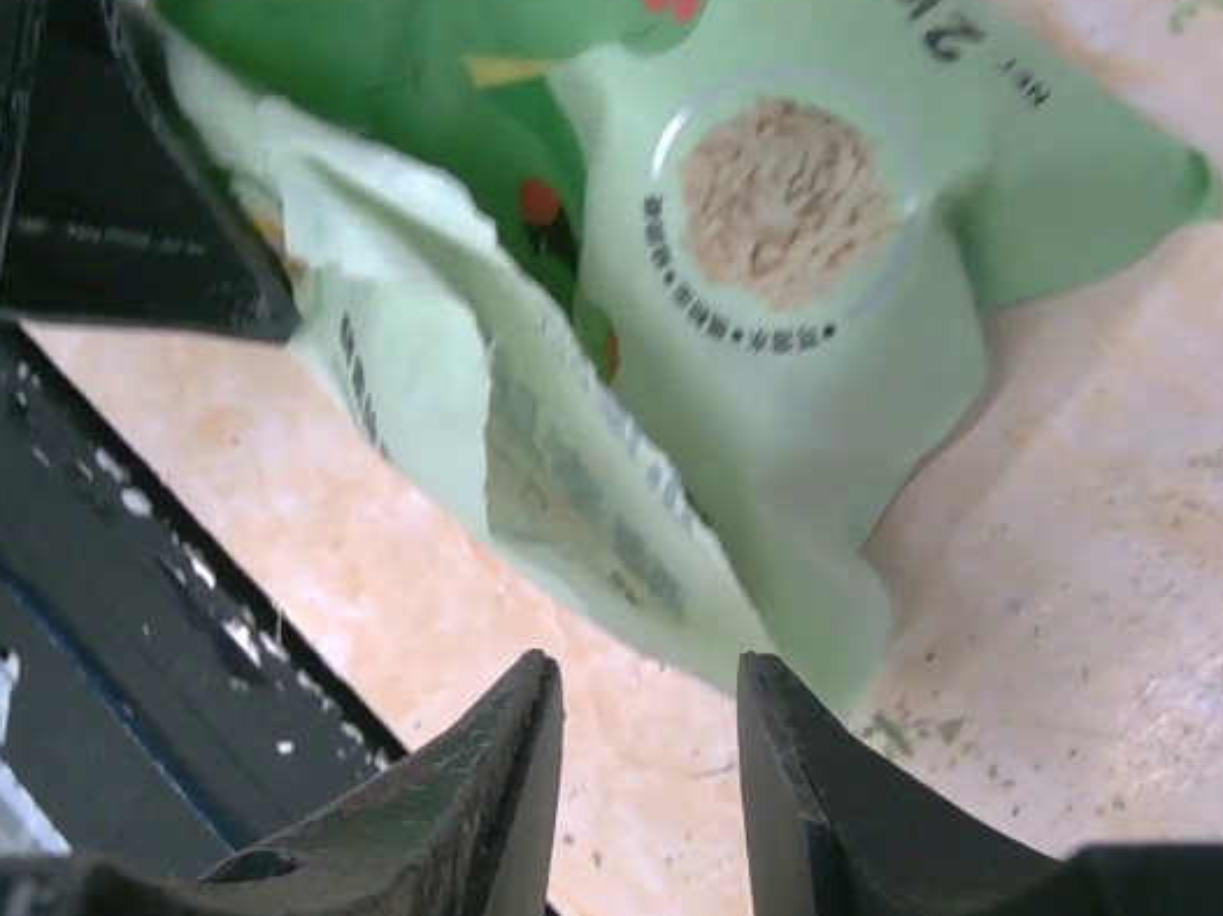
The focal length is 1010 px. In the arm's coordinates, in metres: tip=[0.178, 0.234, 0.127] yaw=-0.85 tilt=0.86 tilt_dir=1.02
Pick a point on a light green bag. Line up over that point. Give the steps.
Light green bag: at (787, 163)
Where the gripper would land: (740, 620)
Error right in the image: about 0.007 m
Error up in the image: about 0.090 m
Image right, in the arm's axes = (cos(yaw), sin(yaw)) = (cos(-0.85), sin(-0.85)) = (0.660, -0.751)
Image up, in the arm's axes = (-sin(yaw), cos(yaw)) = (0.751, 0.660)
Move = error right * image right + error up * image up = 0.007 * (0.660, -0.751) + 0.090 * (0.751, 0.660) = (0.072, 0.054) m
Target = tip + move = (0.178, 0.234) + (0.072, 0.054) = (0.250, 0.288) m
Length of the move = sqrt(0.072^2 + 0.054^2) = 0.090 m
Lined up to begin with (within 0.02 m)? 0.090 >= 0.02, so no
